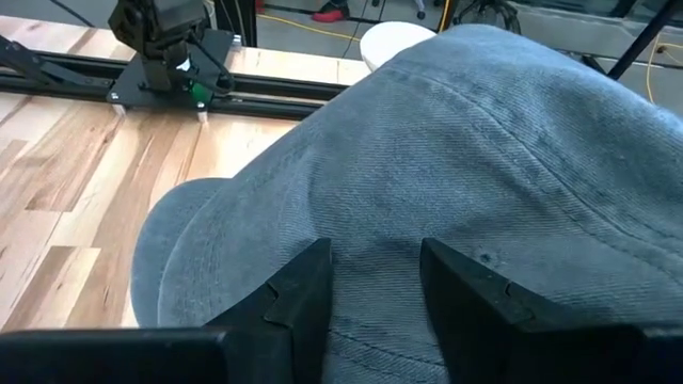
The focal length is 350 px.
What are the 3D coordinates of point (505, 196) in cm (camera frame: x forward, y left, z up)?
(10.3, -4.7, -0.1)

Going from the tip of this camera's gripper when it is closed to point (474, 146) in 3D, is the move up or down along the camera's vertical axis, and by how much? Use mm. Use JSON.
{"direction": "up", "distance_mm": 33}

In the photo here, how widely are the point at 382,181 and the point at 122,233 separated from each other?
346 millimetres

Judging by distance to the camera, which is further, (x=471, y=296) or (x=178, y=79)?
(x=178, y=79)

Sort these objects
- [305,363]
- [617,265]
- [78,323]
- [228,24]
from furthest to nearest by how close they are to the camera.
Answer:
[228,24], [78,323], [617,265], [305,363]

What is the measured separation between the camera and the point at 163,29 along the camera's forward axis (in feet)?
1.27

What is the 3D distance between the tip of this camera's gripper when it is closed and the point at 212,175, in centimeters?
35.6

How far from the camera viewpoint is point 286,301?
66 millimetres

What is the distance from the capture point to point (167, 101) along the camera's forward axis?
0.46 m

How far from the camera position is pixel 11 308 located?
0.29 meters

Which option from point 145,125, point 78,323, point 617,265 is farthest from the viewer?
point 145,125

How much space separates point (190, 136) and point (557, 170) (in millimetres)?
449

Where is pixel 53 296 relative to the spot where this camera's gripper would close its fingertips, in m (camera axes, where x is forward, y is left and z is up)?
(0.194, 0.272, -0.073)

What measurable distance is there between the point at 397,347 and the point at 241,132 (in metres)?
0.42

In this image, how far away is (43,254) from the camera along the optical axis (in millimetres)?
324

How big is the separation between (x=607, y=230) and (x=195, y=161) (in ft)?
1.40

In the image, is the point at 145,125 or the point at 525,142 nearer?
the point at 525,142

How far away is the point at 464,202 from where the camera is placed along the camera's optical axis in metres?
0.10

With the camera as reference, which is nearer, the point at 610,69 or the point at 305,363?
the point at 305,363

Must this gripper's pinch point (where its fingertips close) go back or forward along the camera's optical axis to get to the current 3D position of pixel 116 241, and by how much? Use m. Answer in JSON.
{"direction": "forward", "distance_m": 0.235}

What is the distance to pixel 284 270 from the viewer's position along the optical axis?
0.08m

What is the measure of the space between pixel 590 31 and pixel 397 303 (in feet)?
13.54

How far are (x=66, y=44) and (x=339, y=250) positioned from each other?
2.168 feet

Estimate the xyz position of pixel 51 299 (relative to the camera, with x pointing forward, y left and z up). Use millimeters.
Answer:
(301, 262, -94)

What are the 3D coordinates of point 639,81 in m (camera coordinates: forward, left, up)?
(2.689, -2.293, 0.873)

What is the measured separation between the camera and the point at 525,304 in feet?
0.21

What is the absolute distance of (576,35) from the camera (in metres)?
3.09
